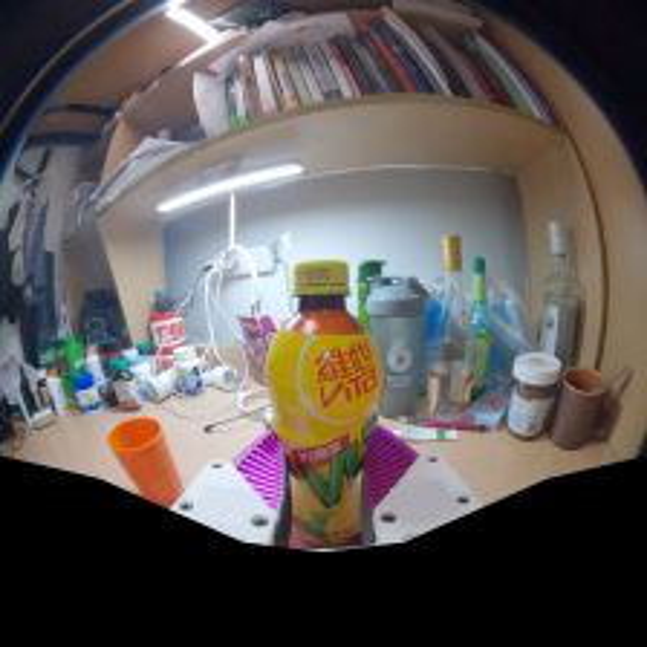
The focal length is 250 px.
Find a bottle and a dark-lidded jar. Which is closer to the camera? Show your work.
Bottle: pixel (324, 397), depth ~ 9.0 cm
Dark-lidded jar: pixel (532, 394), depth ~ 23.7 cm
Comparison: 9.0 < 23.7
Answer: bottle
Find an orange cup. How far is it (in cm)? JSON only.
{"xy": [145, 457], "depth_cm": 16.9}
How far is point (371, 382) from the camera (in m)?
0.097
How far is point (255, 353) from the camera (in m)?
0.547
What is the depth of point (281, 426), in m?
0.103
